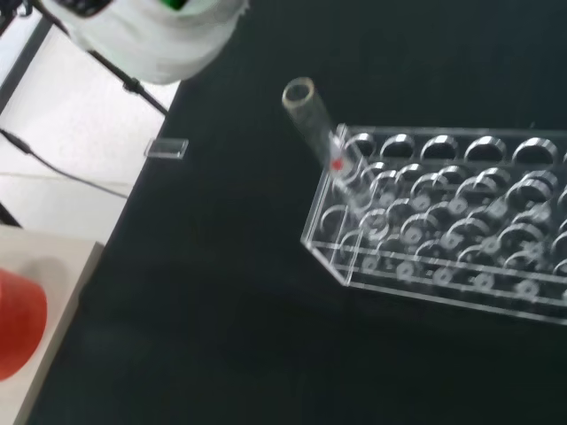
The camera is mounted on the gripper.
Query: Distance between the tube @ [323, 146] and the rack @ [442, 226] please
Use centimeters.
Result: 12.1 centimetres
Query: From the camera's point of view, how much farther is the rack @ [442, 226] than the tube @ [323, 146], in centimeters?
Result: 7.7 centimetres
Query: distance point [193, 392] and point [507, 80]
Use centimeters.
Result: 31.3 centimetres
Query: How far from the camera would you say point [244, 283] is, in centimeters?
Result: 40.0 centimetres
